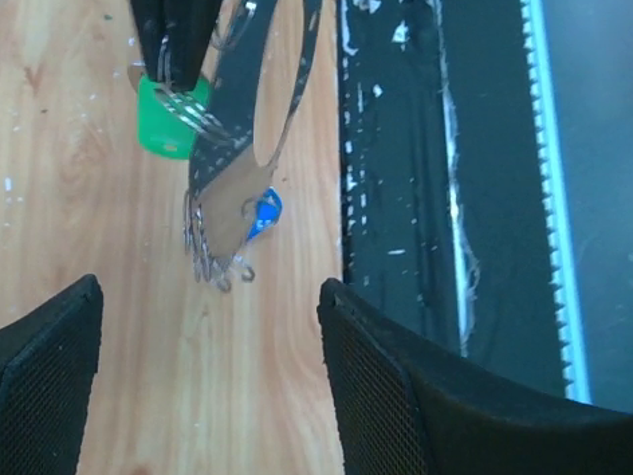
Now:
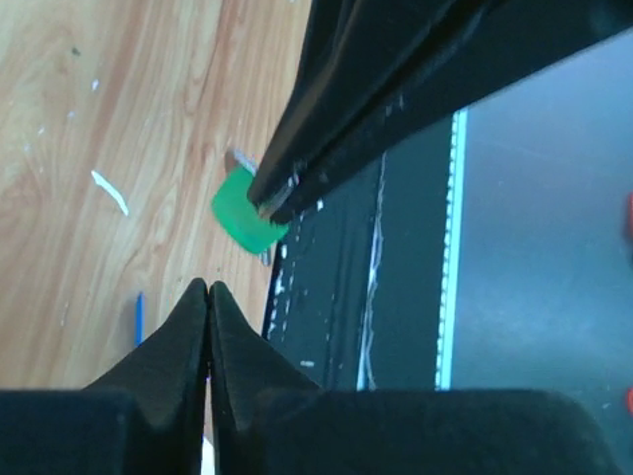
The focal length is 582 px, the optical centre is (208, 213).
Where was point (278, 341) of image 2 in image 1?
[360, 236]
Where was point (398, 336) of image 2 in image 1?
[495, 204]
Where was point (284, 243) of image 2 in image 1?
[347, 139]
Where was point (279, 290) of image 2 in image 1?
[351, 186]
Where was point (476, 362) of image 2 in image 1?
[599, 214]
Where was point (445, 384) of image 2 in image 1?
[564, 244]
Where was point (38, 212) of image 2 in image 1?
[105, 168]
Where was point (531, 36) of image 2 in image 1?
moved
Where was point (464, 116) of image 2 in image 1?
out of view
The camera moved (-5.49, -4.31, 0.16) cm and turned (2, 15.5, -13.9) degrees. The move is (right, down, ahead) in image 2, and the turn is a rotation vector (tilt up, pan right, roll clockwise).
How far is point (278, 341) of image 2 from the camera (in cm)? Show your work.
Match in image 1: (360, 236)
Lens distortion: small
Without the rotation = (360, 236) rotated by (-2, -15.5, 13.9) degrees = (189, 271)
Shift in x = 189 - 278 = -89 px
Pixels from centre = 189 - 208 = -19 px
Depth = (focal length · move right - pixels from centre · move ahead) / shift = (582 · (-5.49) - (-19) · 0.16) / (-89) = (-3195.18 - (-3.04)) / (-89) = -3192.14 / (-89) = 35.9 cm
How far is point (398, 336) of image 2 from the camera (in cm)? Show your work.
Match in image 1: (495, 204)
Lens distortion: small
Without the rotation = (495, 204) rotated by (-2, -15.5, 13.9) degrees = (312, 269)
Shift in x = 312 - 398 = -86 px
Pixels from centre = 312 - 208 = 104 px
Depth = (focal length · move right - pixels from centre · move ahead) / shift = (582 · (-5.49) - 104 · 0.16) / (-86) = (-3195.18 - 16.64) / (-86) = -3211.82 / (-86) = 37.3 cm
